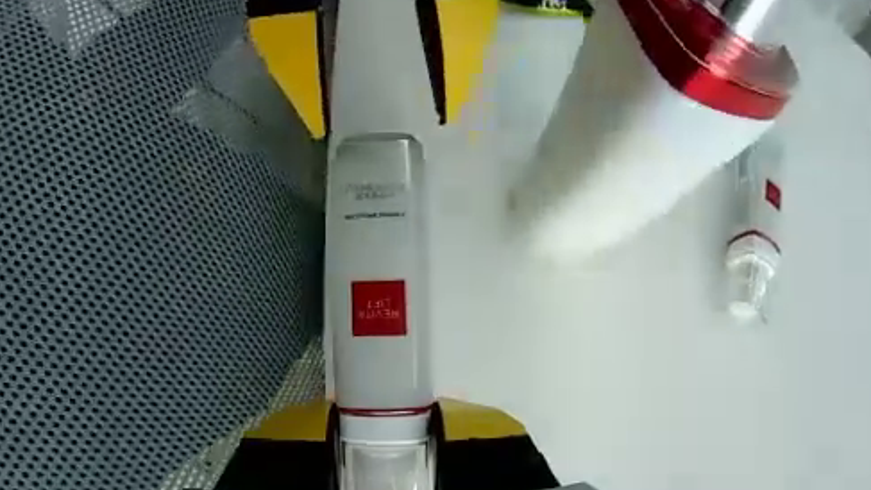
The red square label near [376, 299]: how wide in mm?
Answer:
15 millimetres
